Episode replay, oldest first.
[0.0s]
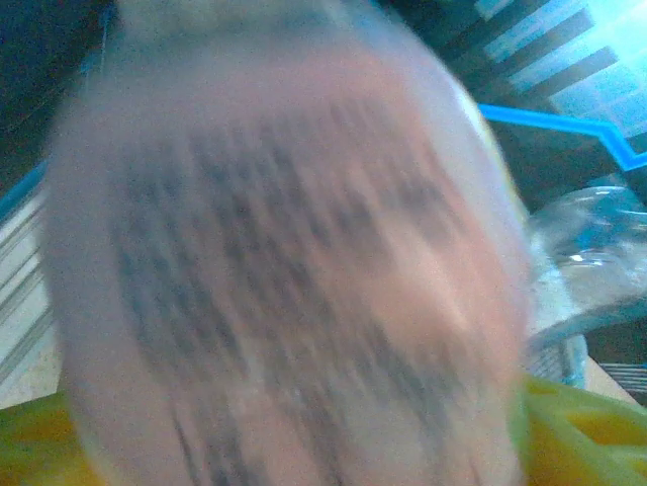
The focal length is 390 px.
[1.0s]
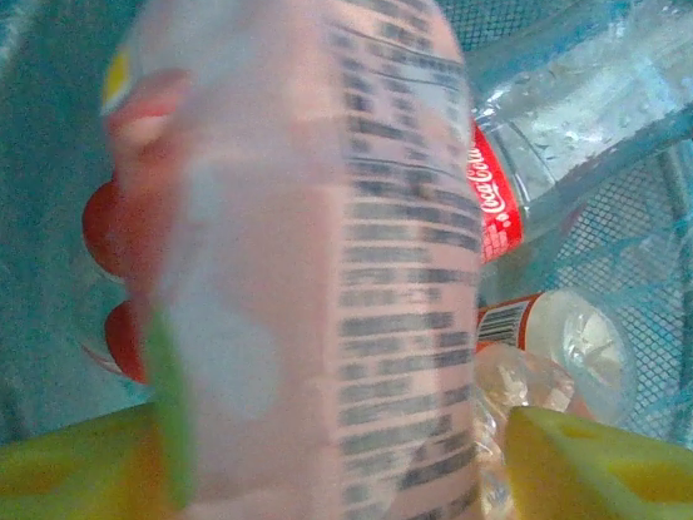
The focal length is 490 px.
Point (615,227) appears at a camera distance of 23 cm.
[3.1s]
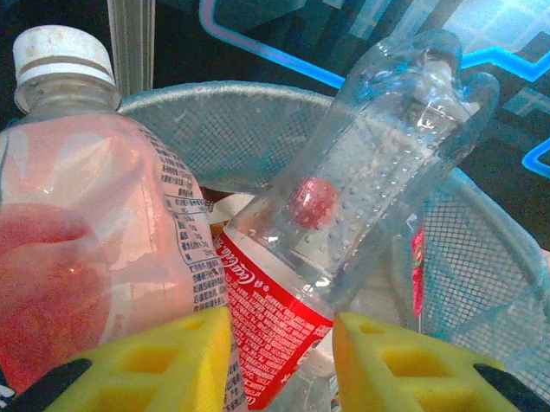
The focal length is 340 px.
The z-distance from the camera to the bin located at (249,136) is 18 cm.
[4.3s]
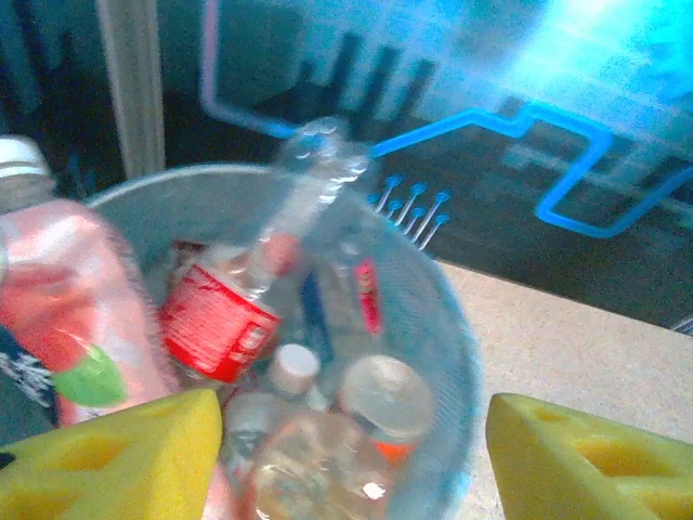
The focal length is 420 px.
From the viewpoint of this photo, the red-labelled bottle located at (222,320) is 23 cm away.
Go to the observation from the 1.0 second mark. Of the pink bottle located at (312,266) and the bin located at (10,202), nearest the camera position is the pink bottle.
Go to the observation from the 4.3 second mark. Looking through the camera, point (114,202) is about 25 cm away.
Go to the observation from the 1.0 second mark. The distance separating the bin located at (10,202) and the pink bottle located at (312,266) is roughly 8 cm.
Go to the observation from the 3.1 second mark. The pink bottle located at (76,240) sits 8 cm from the camera.
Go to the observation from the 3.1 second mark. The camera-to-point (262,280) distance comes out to 11 cm.
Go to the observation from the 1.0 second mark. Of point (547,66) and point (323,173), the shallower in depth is point (323,173).
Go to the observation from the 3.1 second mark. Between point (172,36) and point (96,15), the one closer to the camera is point (96,15).
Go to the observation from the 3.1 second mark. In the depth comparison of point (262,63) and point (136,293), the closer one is point (136,293).
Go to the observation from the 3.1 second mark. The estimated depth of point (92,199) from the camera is 8 cm.
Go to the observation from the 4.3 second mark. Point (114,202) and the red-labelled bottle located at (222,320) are 10 cm apart.
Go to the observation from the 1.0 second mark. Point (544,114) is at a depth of 13 cm.
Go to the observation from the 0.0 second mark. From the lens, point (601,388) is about 78 cm away.
